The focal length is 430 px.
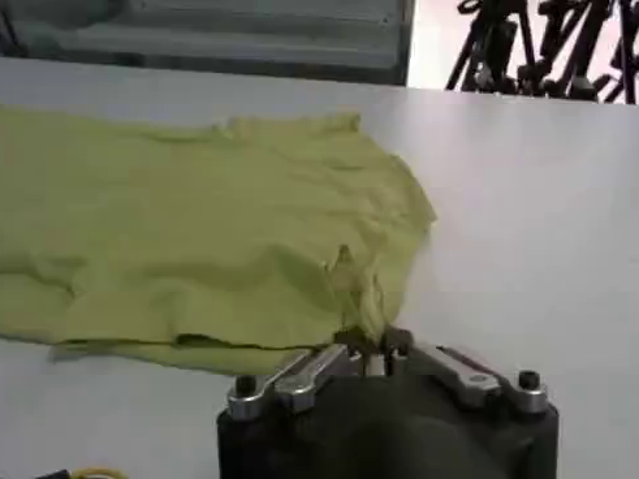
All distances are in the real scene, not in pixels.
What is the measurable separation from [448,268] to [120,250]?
0.759 ft

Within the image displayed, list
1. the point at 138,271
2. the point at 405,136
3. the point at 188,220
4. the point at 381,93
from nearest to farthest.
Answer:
the point at 138,271, the point at 188,220, the point at 405,136, the point at 381,93

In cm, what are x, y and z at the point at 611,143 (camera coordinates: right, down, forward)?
(34.7, -11.4, 47.1)

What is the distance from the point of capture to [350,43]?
1.10 meters

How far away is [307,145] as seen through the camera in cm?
44.7

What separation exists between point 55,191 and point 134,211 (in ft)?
0.27

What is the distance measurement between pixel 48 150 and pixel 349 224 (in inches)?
12.30

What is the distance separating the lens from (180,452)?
208 millimetres

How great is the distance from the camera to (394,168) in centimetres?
40.3

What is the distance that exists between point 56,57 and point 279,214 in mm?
1155

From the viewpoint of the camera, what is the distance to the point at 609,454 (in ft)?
0.64

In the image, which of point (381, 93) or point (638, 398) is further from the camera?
point (381, 93)

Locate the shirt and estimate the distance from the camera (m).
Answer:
(177, 221), 0.332 m

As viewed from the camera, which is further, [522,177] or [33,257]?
[522,177]

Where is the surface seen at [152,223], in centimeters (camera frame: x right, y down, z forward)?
(-12.3, -1.2, 33.0)

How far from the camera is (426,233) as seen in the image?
342mm

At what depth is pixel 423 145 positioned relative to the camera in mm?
465

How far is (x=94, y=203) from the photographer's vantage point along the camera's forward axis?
35.4 centimetres
